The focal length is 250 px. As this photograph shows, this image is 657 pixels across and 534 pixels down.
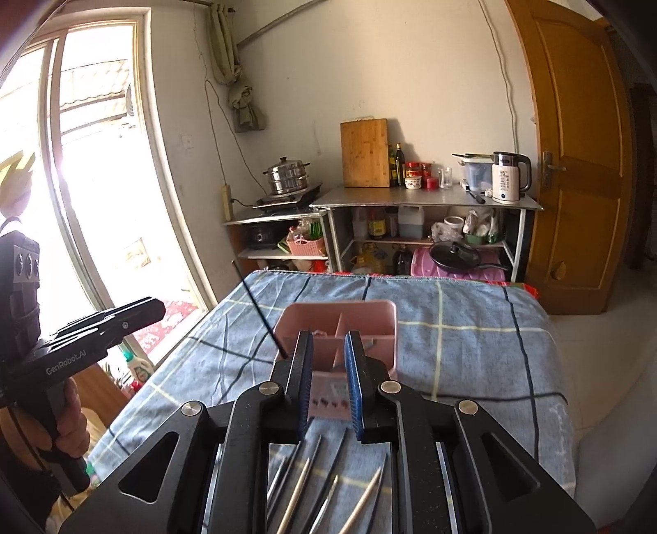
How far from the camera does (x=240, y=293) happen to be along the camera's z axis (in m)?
0.680

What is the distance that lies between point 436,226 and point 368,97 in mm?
918

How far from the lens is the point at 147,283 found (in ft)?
9.048

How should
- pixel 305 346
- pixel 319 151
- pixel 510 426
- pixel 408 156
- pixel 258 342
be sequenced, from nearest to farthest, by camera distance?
pixel 305 346
pixel 510 426
pixel 258 342
pixel 408 156
pixel 319 151

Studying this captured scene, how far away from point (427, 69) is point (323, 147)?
0.891 meters

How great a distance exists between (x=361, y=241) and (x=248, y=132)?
1.175 metres

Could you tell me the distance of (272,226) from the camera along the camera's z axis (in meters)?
1.611

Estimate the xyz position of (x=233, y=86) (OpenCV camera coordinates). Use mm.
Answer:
(-679, -1369, 1354)

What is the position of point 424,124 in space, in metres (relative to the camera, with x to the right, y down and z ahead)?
(0.588, -0.914, 1.244)

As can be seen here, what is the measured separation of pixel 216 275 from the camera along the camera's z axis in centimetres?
157.2

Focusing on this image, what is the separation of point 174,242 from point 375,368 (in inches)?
63.87

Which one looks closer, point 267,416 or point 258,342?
point 267,416

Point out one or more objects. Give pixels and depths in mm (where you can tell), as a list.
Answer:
- window (81,164)
- pink utensil holder (337,305): 338 mm

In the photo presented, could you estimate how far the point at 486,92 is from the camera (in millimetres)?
962

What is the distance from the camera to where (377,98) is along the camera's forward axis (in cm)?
126.1

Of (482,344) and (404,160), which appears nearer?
(482,344)

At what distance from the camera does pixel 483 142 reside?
3.751 ft

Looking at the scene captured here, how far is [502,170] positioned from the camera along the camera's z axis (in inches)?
33.73
